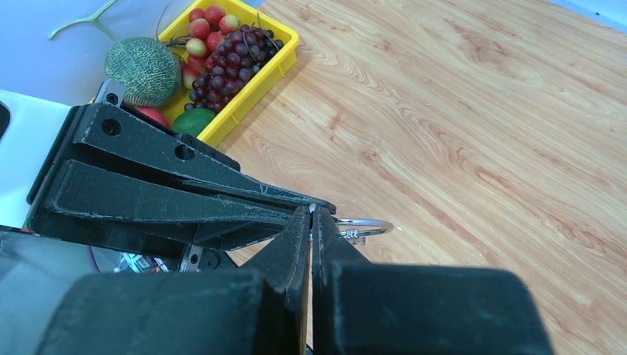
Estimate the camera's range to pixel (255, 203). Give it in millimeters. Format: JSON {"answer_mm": 156}
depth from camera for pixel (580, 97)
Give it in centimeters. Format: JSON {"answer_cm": 49.3}
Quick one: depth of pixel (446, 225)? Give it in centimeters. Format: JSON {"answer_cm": 46.4}
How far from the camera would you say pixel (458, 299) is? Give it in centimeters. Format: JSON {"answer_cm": 3.2}
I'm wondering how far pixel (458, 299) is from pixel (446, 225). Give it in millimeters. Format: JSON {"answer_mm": 474}
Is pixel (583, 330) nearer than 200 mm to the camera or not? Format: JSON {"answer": false}
